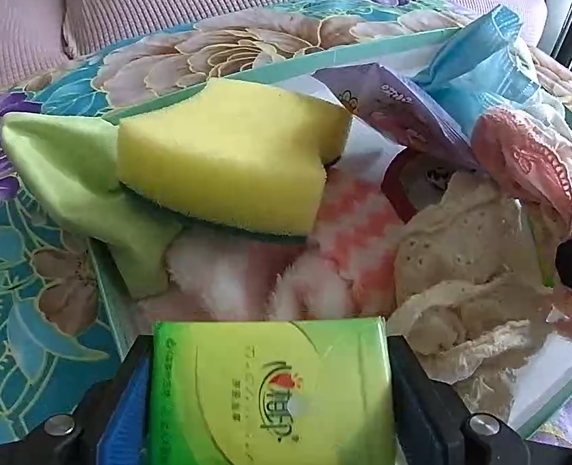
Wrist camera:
**Question:** What is the distance between the camera and the spot at pixel 457,139?
**Answer:** 13.3cm

**Question:** So how far away from us is the spot at pixel 132,199 in this picture?
**Answer:** 15.2cm

**Question:** Camera-to-spot at pixel 252,399 range?
**Answer:** 9.3cm

**Question:** Compute the depth of the spot at pixel 176,123 in camera coordinates.
**Answer:** 14.4cm

**Question:** Say which is nearer to the lens: the spot at pixel 571,261 or the spot at pixel 306,402.
**Answer:** The spot at pixel 306,402

**Question:** Give me the range from the camera to the spot at pixel 125,411.
**Answer:** 8.1cm

